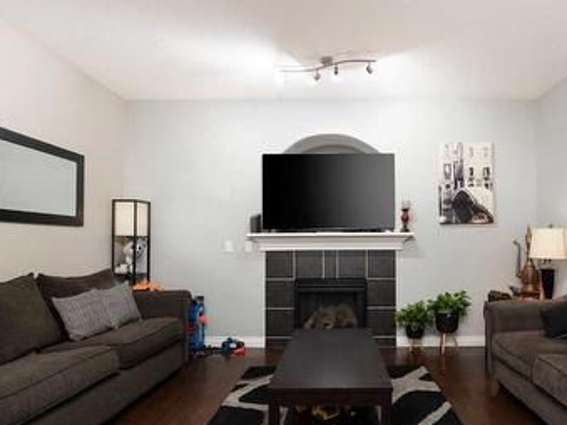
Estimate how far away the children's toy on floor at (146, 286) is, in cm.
389.0
